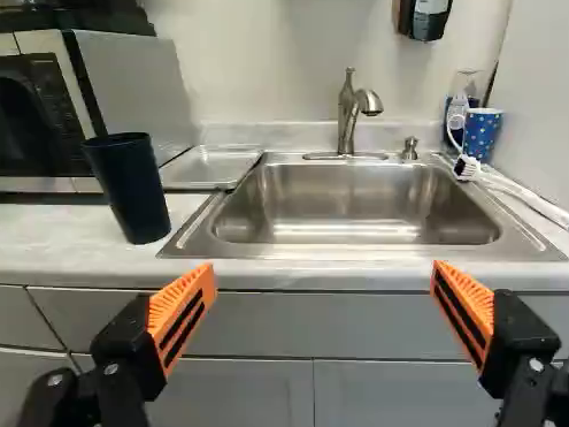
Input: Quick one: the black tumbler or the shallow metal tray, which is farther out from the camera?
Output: Looks like the shallow metal tray.
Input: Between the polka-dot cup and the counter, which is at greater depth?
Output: The polka-dot cup lies farther out.
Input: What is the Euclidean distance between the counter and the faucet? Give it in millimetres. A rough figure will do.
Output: It comes to 703 millimeters.
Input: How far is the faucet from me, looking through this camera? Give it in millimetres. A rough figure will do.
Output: Roughly 768 millimeters.
